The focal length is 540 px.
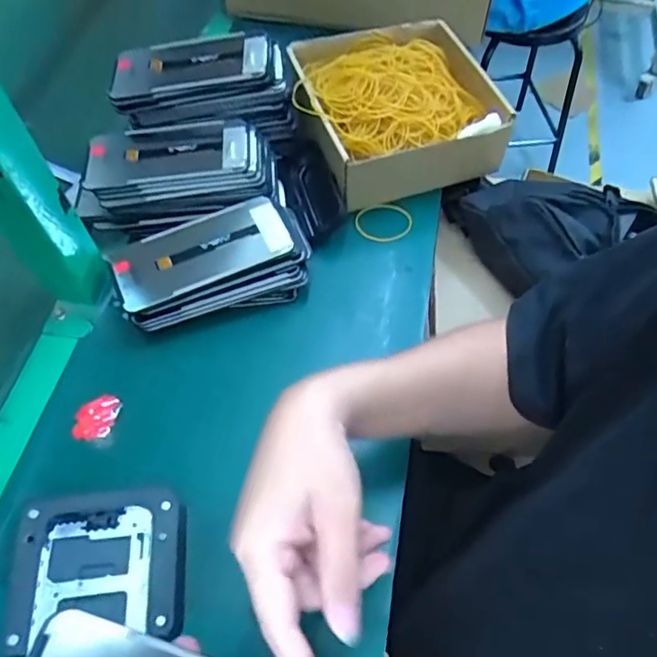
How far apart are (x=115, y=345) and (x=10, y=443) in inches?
4.51

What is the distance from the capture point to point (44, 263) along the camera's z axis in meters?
0.475

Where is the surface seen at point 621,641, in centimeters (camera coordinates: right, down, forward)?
(13.5, 14.5, 23.1)

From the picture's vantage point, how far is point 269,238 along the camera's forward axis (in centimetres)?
50.0

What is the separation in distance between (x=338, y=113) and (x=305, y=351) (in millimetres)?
245

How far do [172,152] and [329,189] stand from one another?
0.155 m

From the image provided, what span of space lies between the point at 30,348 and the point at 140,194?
0.572 feet

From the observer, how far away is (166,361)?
49.3 centimetres

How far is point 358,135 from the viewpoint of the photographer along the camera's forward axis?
56.2cm

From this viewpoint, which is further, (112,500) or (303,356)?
(303,356)

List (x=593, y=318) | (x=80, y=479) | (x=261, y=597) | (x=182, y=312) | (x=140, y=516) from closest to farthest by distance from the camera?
(x=261, y=597) < (x=593, y=318) < (x=140, y=516) < (x=80, y=479) < (x=182, y=312)

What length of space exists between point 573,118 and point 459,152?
1.797 metres

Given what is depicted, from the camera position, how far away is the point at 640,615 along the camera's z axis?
22.7 centimetres

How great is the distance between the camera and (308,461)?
0.286 metres

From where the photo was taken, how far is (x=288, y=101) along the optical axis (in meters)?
0.563

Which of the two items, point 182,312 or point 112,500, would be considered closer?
point 112,500

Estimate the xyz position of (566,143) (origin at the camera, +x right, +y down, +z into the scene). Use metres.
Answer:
(0.940, -0.723, 2.137)

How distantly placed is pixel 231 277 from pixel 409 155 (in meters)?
0.215

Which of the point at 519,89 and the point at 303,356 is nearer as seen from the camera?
the point at 303,356

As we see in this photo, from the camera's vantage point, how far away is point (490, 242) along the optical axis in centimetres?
58.4

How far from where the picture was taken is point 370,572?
0.977 feet

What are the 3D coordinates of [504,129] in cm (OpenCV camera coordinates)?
(18.0, -20.1, 55.8)

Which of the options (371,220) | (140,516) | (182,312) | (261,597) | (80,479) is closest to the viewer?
(261,597)
